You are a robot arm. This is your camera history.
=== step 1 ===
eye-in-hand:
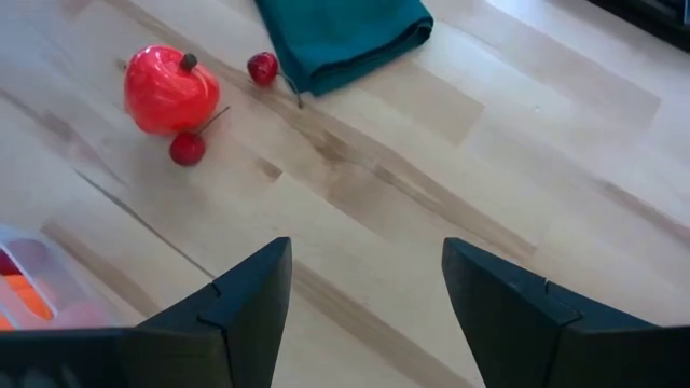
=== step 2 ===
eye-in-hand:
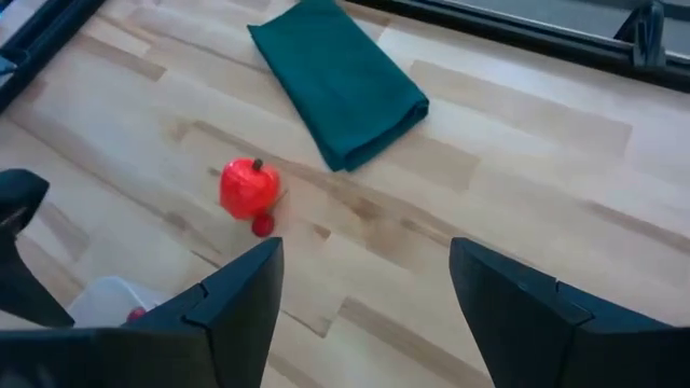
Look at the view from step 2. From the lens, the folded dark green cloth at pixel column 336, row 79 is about 39.7 centimeters away.
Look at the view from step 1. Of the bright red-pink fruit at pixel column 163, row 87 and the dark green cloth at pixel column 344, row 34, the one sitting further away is the dark green cloth.
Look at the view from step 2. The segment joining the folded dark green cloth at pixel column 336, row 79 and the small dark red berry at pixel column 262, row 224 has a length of 18.3 centimeters.
